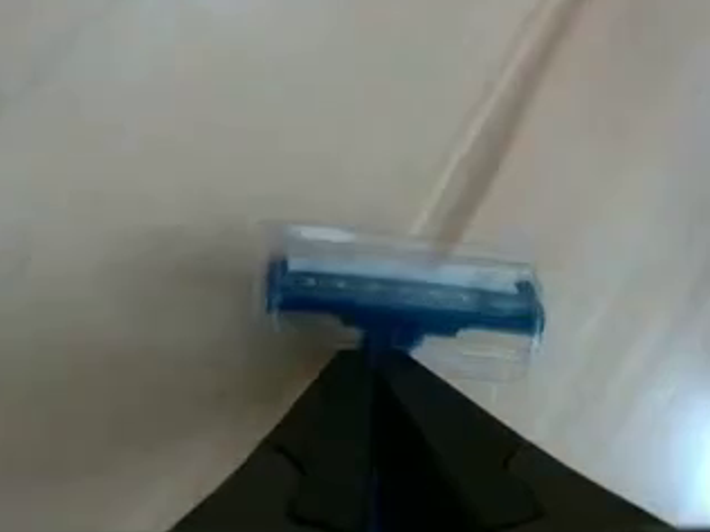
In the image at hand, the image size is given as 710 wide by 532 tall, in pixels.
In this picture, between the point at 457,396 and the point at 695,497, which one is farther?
the point at 695,497

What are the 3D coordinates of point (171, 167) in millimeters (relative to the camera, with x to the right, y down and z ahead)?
(-28, -15, 109)

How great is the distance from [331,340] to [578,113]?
7.1 cm

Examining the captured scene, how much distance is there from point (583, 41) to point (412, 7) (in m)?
0.04

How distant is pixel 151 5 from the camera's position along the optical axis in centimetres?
11.1

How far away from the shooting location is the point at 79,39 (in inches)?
4.13

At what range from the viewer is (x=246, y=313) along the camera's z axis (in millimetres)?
111

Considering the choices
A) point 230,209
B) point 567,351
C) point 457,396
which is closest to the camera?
point 457,396

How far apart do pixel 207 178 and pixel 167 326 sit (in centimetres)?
2.3

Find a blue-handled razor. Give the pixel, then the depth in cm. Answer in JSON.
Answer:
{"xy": [403, 297], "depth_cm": 11.1}

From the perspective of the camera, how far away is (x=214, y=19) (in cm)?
11.5

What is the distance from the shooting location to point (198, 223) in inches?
4.31

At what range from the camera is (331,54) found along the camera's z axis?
4.87 inches

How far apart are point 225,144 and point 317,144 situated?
0.052 ft

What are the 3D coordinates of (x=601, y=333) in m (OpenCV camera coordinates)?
(0.047, 0.013, 0.142)

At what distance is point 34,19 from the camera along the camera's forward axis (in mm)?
102

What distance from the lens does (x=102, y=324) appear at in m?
0.10

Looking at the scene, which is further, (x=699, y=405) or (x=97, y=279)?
(x=699, y=405)
